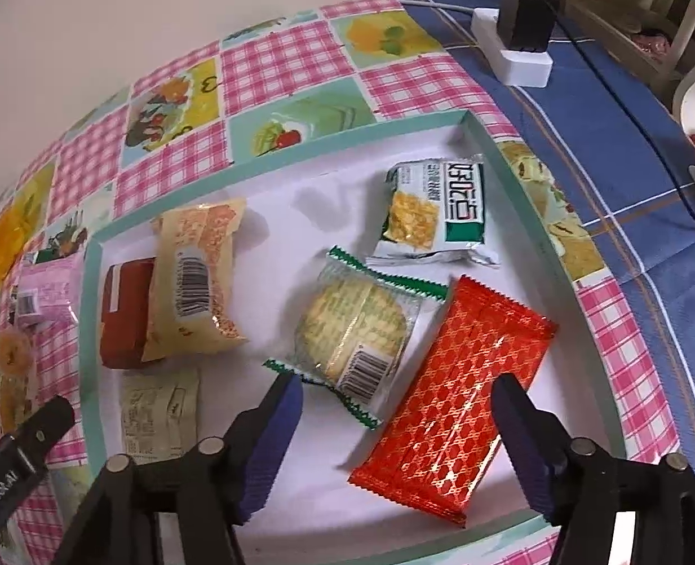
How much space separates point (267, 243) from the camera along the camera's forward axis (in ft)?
0.703

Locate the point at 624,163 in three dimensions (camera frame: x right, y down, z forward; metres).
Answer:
(0.220, -0.099, 0.202)

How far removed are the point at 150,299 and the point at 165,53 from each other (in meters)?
0.357

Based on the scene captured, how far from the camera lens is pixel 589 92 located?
0.236 metres

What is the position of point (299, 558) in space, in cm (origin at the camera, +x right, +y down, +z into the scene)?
(-3.1, 14.5, 14.0)

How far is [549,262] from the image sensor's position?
161 millimetres

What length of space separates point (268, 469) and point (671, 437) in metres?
0.226

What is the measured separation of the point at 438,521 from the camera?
0.140 metres

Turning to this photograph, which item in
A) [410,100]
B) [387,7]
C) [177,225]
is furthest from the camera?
[387,7]

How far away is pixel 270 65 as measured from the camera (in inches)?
11.68

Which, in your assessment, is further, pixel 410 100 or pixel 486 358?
pixel 410 100

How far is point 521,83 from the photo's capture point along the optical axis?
0.796 ft

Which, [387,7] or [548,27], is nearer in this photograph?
[548,27]

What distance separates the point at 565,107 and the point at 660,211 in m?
0.122

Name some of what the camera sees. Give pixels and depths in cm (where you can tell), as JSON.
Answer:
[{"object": "pale packet", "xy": [159, 410], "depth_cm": 16.7}, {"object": "dark red box", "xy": [123, 311], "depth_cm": 18.5}, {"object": "green-white packet", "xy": [435, 215], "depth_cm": 17.2}, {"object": "yellow packet", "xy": [199, 277], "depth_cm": 16.9}, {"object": "clear round-cracker pack", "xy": [357, 325]}, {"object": "black plug", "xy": [520, 40], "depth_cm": 21.5}]

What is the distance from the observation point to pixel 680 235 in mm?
172

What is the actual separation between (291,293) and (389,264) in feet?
0.192

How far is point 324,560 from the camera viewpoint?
0.449 feet
